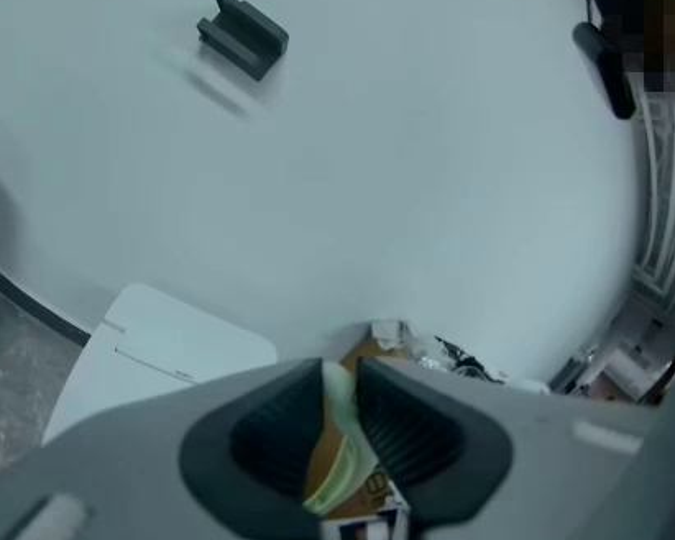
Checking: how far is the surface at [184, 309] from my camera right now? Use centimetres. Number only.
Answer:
52.3
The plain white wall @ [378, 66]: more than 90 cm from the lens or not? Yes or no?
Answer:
No
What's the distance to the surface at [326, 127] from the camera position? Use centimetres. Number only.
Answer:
51.1
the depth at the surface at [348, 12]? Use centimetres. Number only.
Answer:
37.8
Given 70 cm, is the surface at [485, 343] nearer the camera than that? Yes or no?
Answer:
No
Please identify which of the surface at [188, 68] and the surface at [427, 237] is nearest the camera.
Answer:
surface at [188, 68]
